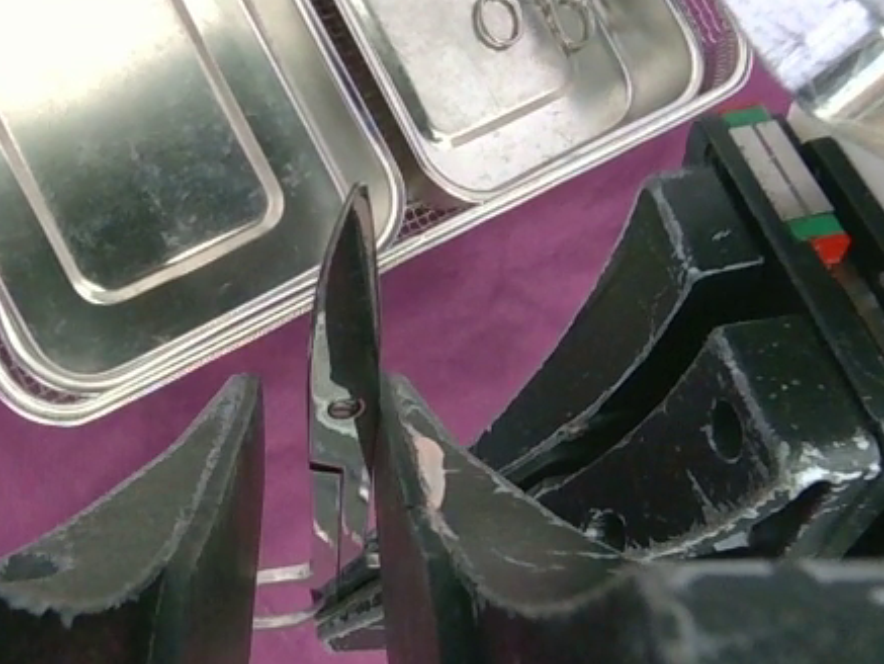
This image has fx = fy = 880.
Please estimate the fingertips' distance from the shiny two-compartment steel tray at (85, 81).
9.9 in
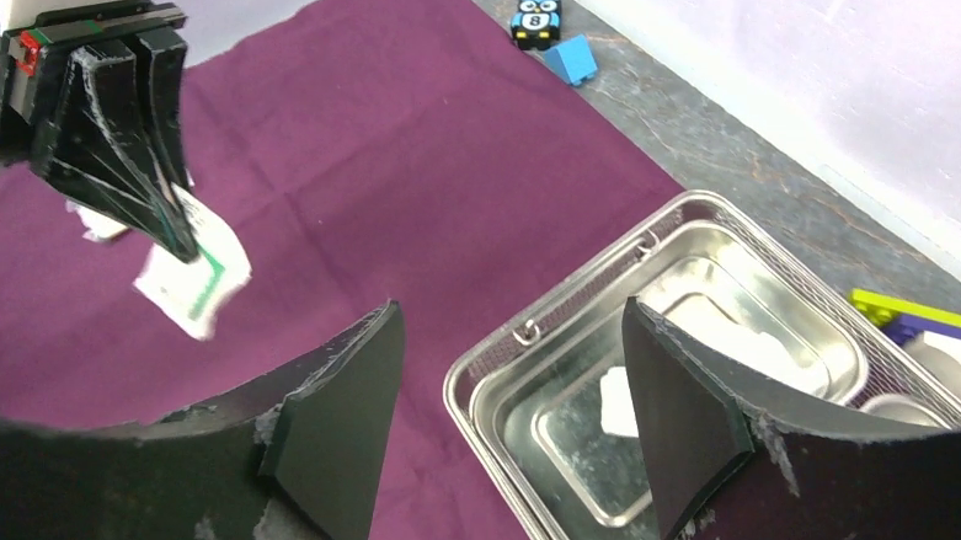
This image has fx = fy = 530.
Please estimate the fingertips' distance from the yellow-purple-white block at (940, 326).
14.5 in
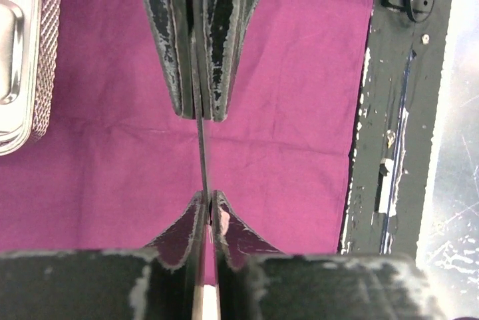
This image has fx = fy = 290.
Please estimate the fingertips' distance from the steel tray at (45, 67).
7.6 in
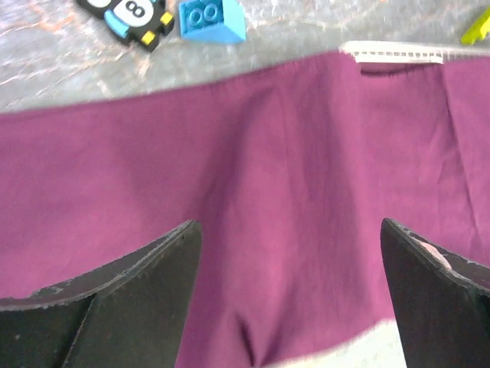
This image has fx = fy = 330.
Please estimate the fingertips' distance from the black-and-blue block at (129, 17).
9.6 in
